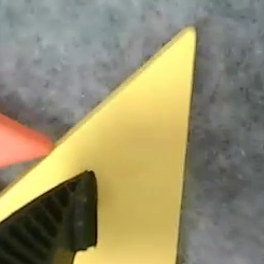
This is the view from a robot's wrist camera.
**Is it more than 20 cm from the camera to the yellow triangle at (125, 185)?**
no

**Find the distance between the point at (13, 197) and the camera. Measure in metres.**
0.129 m

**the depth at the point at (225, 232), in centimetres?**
14.2 cm

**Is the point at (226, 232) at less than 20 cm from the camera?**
yes

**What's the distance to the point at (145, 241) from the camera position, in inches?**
5.3 in

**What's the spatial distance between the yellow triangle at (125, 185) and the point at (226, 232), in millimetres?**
34 mm

